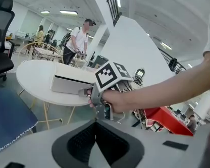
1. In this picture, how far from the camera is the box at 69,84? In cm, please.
28.4 cm
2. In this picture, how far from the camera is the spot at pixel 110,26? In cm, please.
314.1 cm
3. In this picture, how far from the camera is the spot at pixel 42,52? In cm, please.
126.9 cm
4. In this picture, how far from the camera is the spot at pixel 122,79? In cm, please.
17.9 cm
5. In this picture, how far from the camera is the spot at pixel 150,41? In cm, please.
326.3 cm
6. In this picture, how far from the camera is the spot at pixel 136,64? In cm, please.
357.5 cm
